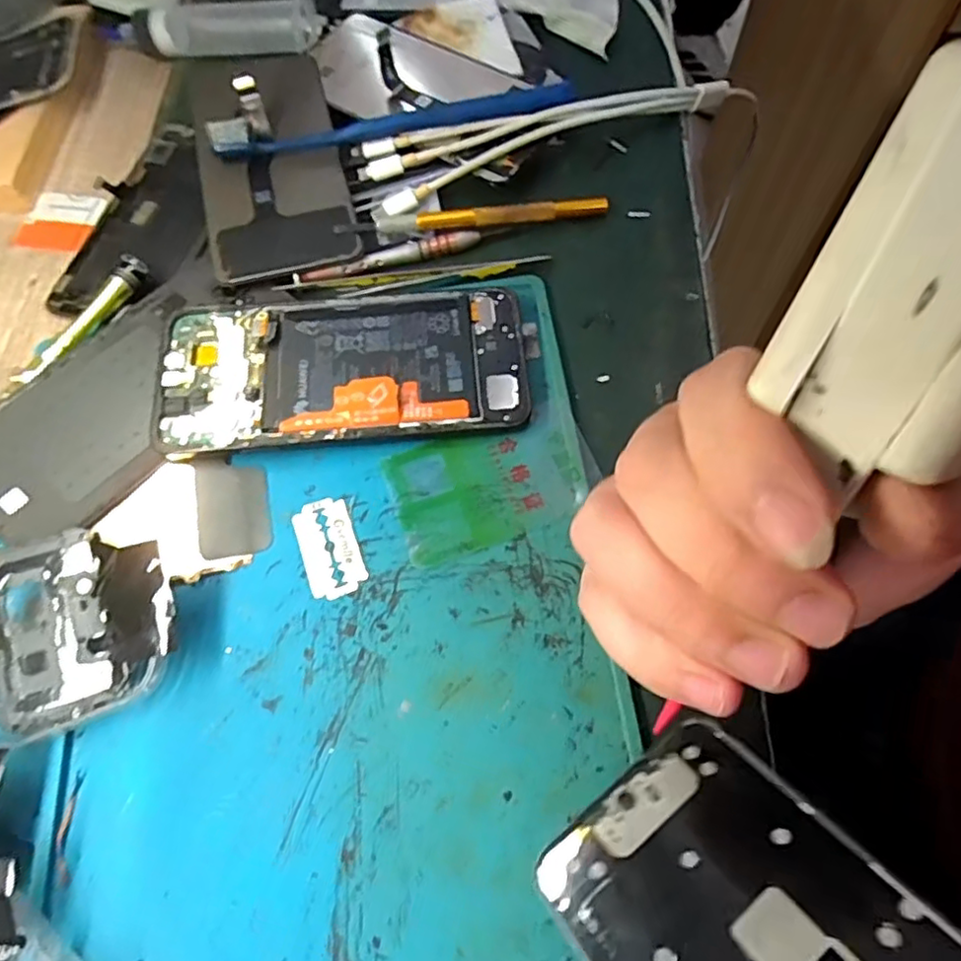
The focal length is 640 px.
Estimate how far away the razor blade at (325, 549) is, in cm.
26.2
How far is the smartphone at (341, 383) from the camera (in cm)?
28.6
